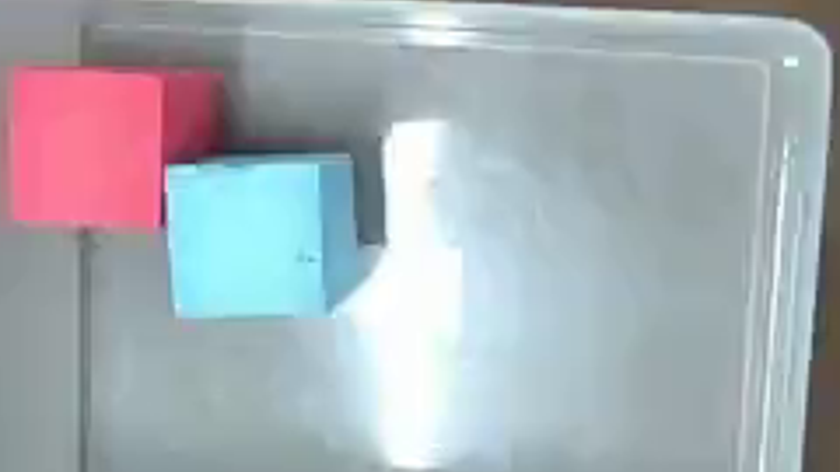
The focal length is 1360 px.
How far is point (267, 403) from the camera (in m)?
0.597
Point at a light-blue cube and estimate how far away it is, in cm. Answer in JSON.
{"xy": [264, 236], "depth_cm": 52.3}
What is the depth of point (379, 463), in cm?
59.6
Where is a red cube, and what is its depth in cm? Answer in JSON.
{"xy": [96, 148], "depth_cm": 52.2}
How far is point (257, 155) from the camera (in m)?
0.550
